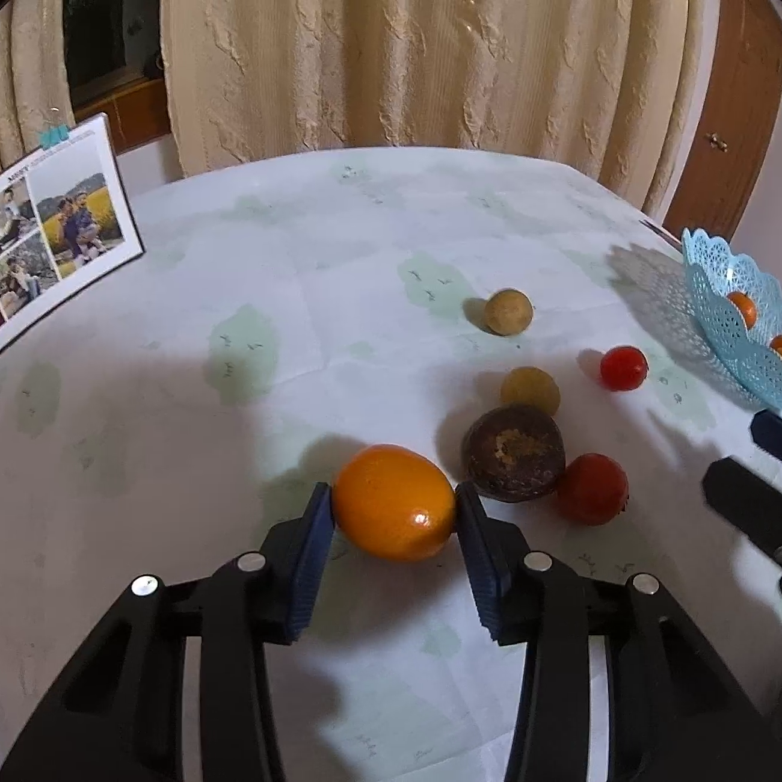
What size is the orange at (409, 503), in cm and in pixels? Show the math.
Physical size ~ 3.7 cm
Edge pixels: (332, 503), (455, 503)
Apparent size = 455 - 332 = 123 px
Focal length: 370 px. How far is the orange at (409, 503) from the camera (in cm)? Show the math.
Depth = focal length * physical size / apparent size = 370 * 3.7 / 123 = 11.1 cm
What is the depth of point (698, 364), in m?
0.199
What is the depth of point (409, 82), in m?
0.500
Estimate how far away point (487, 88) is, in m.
0.458
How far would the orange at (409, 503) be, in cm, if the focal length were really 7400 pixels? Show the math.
Depth = focal length * physical size / apparent size = 7400 * 3.7 / 123 = 222.6 cm
